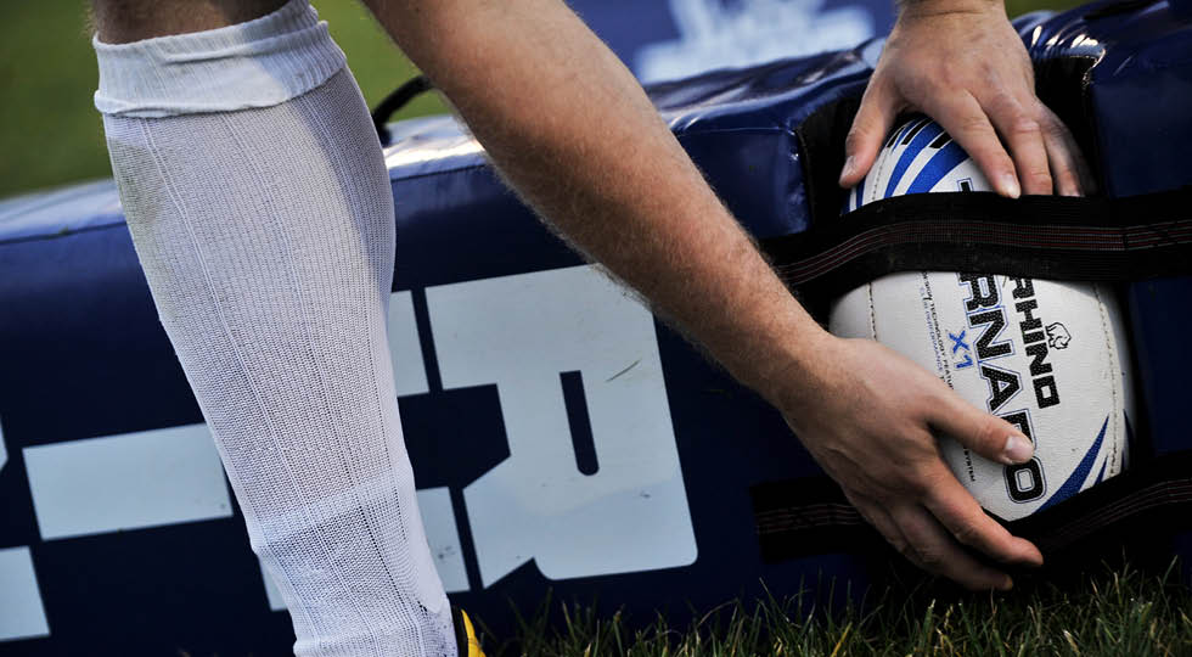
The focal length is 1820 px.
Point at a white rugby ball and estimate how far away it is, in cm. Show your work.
Pixel: (1000, 344)
Endpoints: (876, 162), (1095, 483)
Apparent span = sqrt((1095 - 876)**2 + (483 - 162)**2) = 389 px
True span ~ 25.5 cm
Distance from the camera = focal length * true span / apparent span = 1820 * 25.5 / 389 = 119.3 cm
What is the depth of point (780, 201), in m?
1.28
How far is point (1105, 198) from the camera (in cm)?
120.6
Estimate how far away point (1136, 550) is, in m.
1.26
